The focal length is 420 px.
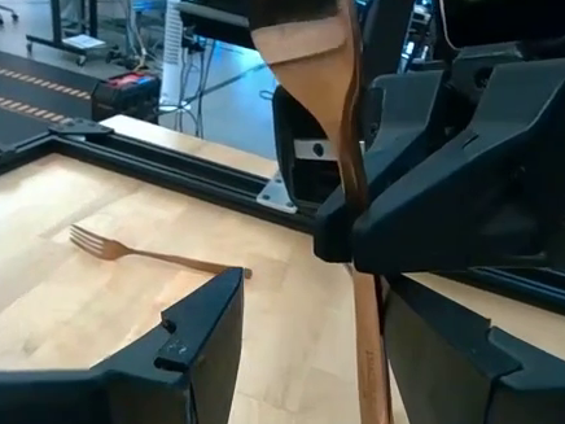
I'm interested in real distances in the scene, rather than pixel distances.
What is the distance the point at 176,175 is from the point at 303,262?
0.201 metres

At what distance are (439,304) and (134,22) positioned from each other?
471.7cm

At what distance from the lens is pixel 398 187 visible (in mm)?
102

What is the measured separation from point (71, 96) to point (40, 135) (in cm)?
295.8

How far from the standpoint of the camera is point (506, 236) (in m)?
0.119

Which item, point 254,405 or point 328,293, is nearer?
point 254,405

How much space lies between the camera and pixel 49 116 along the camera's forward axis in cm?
274.2

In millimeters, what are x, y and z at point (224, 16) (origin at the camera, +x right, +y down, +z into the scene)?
(-138, -468, 1012)

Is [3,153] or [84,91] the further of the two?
[84,91]

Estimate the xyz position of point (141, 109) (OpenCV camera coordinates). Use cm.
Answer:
(-84.4, -61.3, 252.6)

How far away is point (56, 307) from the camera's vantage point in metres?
0.332

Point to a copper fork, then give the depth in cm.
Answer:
[126, 250], 40.8 cm

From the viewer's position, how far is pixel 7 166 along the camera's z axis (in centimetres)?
48.8

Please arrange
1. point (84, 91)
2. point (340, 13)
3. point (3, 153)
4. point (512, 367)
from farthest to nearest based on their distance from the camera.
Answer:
point (84, 91), point (3, 153), point (340, 13), point (512, 367)

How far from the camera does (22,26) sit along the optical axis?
4301 mm

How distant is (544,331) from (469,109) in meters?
0.385

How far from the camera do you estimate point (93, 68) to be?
12.507ft

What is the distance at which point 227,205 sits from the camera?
0.517 metres
